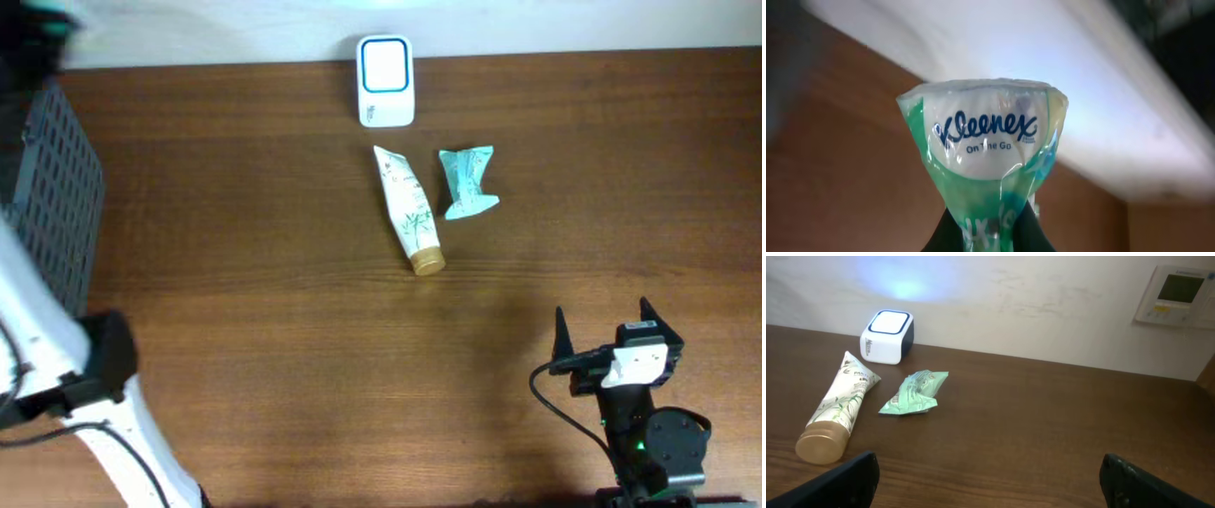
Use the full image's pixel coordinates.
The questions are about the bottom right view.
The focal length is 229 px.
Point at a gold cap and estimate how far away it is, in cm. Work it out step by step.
Location: (822, 444)
Edges: (812, 463), (832, 422)
Span in the image = √((832 − 812)² + (463 − 422)²) = 46 px
True span ≈ 5.6 cm
Distance = focal length × true span / span in the image = 229 × 5.6 / 46 = 27.9 cm
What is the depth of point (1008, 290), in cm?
54.4
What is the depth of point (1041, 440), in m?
0.354
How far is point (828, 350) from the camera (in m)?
0.530
